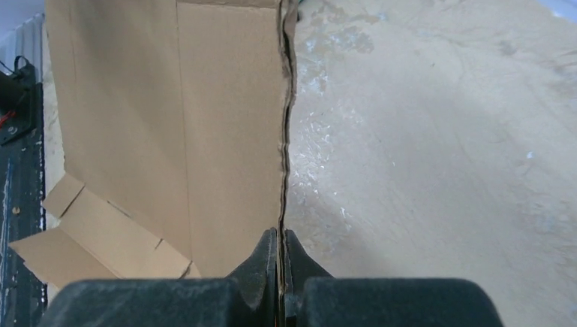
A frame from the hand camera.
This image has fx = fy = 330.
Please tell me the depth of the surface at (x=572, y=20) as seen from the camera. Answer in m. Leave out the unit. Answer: 0.364
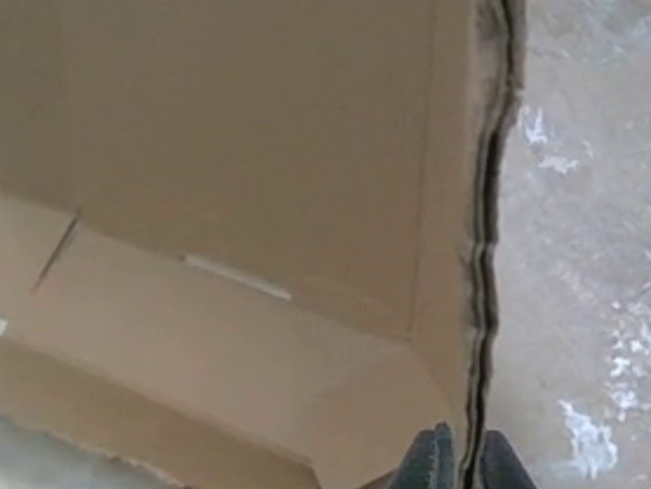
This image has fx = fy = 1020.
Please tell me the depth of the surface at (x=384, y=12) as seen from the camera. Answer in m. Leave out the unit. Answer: 0.359
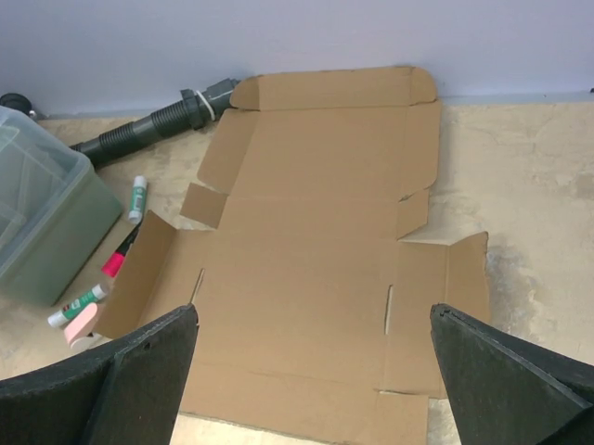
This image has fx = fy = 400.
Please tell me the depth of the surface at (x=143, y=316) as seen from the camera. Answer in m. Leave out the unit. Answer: 0.542
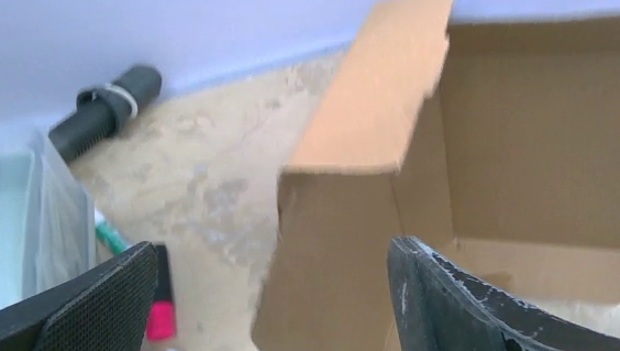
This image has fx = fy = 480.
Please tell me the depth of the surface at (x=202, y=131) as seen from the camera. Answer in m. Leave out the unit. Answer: 0.652
